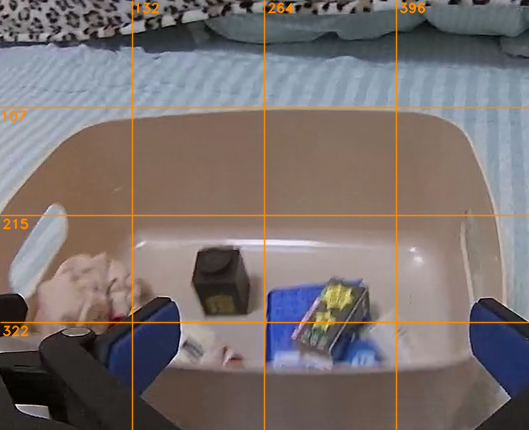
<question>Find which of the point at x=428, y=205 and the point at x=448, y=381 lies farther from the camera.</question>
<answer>the point at x=428, y=205</answer>
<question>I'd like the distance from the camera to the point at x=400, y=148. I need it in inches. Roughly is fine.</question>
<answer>about 14 inches</answer>
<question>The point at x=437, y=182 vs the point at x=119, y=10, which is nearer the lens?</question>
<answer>the point at x=437, y=182</answer>
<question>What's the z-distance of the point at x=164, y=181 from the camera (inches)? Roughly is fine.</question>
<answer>about 16 inches</answer>
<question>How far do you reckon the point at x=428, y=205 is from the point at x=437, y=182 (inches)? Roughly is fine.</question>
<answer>about 1 inch</answer>
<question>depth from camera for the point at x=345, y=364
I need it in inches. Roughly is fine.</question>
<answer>about 11 inches</answer>
